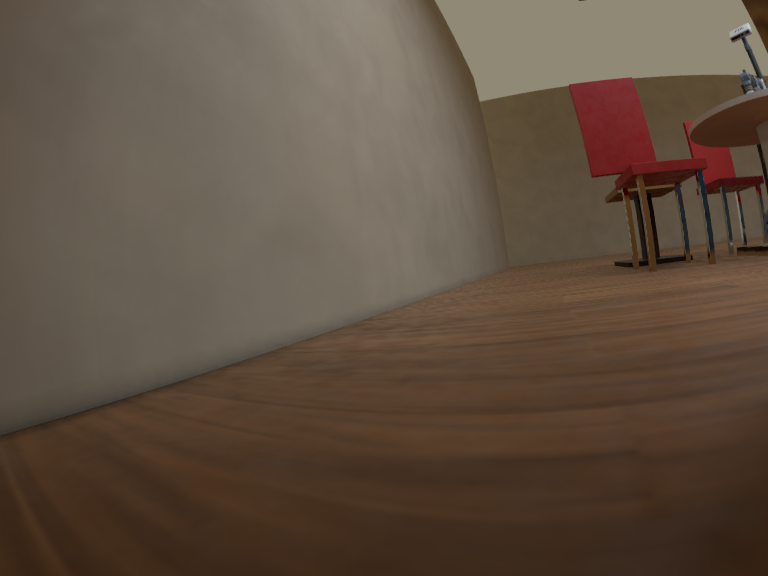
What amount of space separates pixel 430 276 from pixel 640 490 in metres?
1.685

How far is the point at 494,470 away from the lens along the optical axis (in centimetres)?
19.9

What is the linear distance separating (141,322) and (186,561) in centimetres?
45.6

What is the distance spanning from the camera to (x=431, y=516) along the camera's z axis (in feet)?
0.540

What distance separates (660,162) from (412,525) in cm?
173.8

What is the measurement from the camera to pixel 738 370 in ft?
0.727

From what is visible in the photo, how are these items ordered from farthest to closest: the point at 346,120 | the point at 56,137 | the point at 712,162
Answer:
the point at 712,162 > the point at 346,120 > the point at 56,137

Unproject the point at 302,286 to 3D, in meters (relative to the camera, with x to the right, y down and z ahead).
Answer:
(-0.197, -0.004, 0.877)

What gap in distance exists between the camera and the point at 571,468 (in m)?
0.180

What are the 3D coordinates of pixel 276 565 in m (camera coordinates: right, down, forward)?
(-0.050, 0.129, 0.132)

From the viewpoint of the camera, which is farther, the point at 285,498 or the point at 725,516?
the point at 285,498

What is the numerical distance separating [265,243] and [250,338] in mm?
210

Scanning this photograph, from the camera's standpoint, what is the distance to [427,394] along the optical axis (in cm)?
36.7

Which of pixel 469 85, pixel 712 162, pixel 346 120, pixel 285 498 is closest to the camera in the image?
pixel 285 498

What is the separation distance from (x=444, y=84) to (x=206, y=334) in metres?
3.161

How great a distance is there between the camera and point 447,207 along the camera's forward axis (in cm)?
232.0

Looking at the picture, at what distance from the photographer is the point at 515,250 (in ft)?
22.458

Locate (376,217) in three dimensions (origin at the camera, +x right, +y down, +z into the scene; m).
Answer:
(-0.027, -0.254, 1.309)

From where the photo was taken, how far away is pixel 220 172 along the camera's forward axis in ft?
2.164

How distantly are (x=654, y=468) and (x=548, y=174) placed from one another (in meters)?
7.344

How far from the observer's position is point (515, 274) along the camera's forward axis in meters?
3.049

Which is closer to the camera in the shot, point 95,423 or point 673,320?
point 95,423

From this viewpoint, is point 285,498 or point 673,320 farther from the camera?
point 673,320
